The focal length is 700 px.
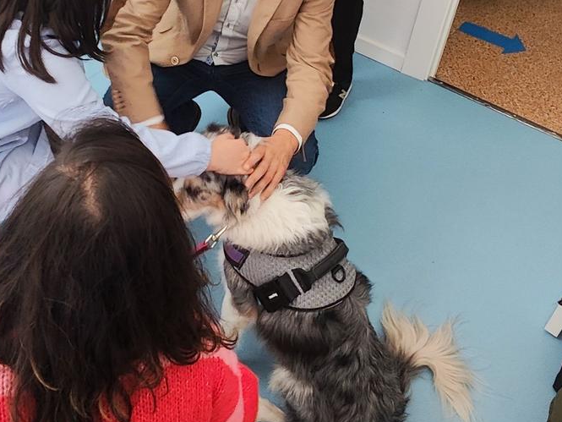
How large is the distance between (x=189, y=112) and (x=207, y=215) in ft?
2.39

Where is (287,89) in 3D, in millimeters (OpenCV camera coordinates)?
(13, -347, 1932)

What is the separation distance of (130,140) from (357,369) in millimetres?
953

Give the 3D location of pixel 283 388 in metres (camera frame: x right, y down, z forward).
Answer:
(0.00, 0.41, 1.74)

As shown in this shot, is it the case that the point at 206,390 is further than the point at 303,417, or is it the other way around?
the point at 303,417

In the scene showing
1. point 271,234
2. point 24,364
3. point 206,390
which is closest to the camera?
point 24,364

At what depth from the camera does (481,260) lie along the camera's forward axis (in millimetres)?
2327

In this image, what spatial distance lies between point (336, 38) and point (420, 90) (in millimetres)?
574

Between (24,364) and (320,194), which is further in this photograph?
(320,194)

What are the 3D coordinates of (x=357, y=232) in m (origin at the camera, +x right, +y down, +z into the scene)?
(0.24, 0.06, 2.33)

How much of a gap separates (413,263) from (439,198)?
0.33 metres

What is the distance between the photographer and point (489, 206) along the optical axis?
8.21 feet

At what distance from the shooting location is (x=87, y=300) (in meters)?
0.76

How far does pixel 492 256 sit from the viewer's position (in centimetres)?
234

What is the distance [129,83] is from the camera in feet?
5.80

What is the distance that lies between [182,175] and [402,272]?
3.14 feet

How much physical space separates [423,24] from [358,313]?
1606 mm

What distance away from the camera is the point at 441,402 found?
1.94 meters

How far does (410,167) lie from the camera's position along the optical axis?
2.59m

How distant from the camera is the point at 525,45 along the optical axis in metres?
3.26

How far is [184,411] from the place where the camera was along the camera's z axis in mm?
970

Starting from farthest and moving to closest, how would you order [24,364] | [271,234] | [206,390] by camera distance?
[271,234] → [206,390] → [24,364]

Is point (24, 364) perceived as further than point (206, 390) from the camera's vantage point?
No
